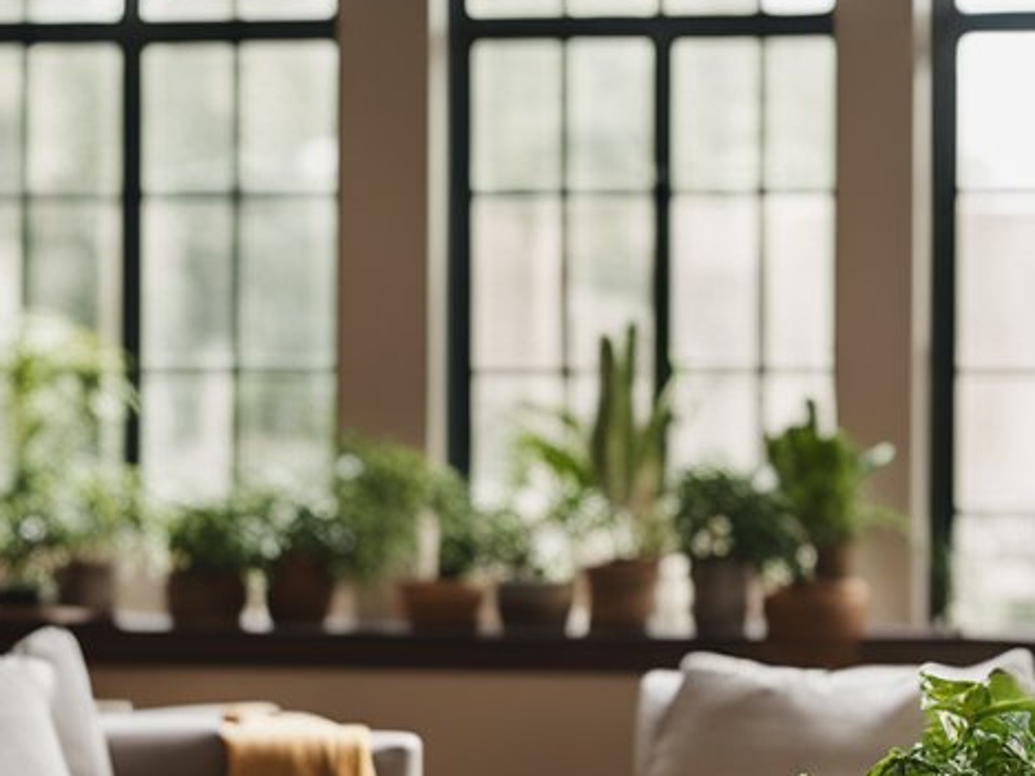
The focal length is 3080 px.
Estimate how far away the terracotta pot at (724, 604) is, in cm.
706.6
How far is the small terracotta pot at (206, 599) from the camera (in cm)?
733.2
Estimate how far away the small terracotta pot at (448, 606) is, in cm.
728.1
